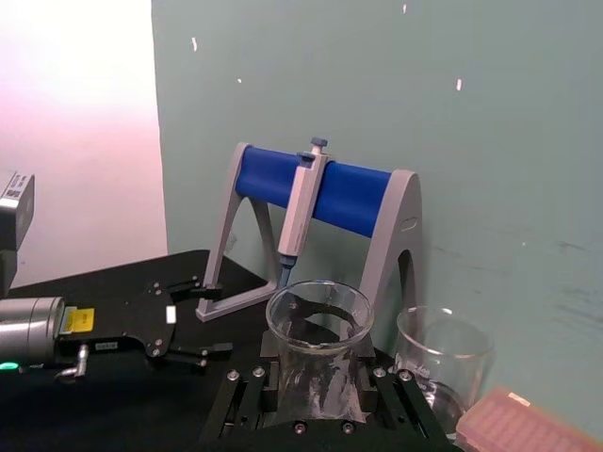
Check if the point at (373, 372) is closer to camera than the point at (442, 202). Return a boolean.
true
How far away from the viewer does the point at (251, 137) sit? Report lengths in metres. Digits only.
0.687
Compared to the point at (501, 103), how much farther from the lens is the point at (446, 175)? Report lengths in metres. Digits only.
0.056
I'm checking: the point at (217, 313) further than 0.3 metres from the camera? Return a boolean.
true
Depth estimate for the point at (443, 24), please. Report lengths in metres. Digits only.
0.394
